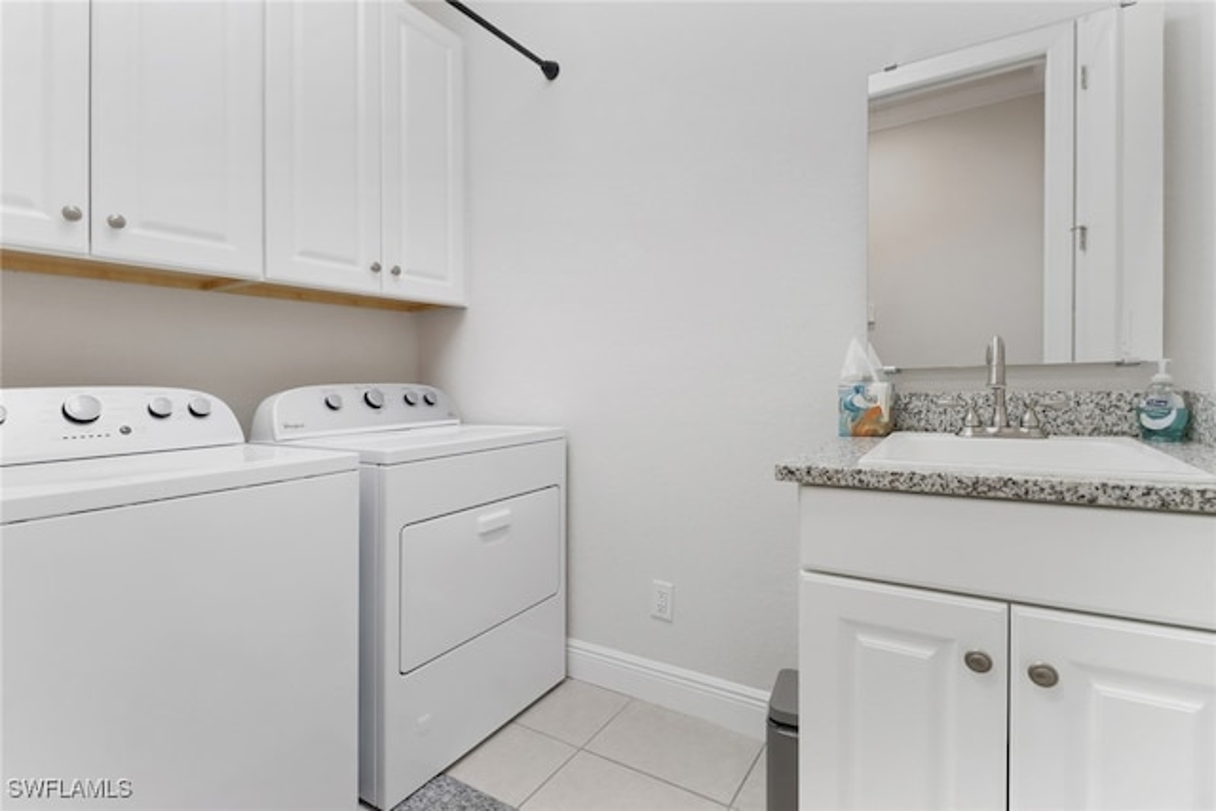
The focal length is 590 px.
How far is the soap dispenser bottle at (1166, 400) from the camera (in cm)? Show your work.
Endpoints: (1163, 358), (1163, 442)
Real span ≈ 17.0 cm
Span in pixels = 442 - 358 = 84 px
Depth = focal length * real span / span in pixels = 590 * 17.0 / 84 = 119.4 cm
